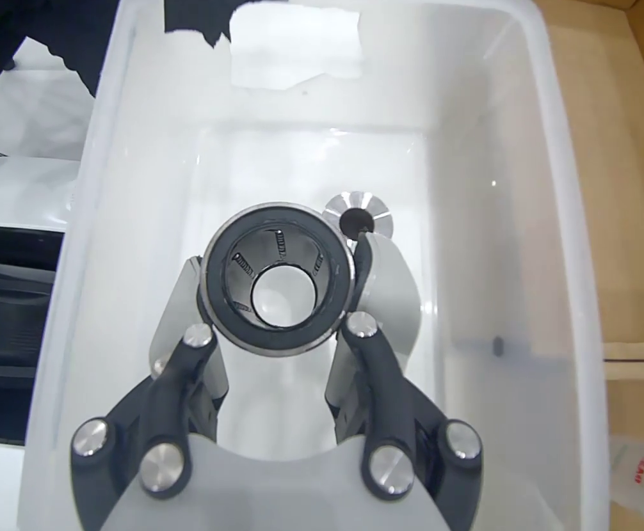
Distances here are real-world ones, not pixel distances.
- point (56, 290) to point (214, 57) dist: 15 cm
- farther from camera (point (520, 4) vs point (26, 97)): point (26, 97)
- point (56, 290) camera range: 10 cm
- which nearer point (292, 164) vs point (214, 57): point (214, 57)
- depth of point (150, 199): 18 cm
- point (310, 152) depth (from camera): 22 cm
